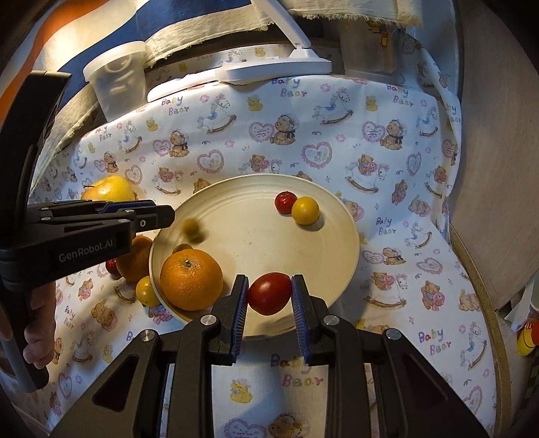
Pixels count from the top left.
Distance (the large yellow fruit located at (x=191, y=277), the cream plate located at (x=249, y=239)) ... 0.084 m
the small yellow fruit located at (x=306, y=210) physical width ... 0.028 m
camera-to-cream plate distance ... 0.207 m
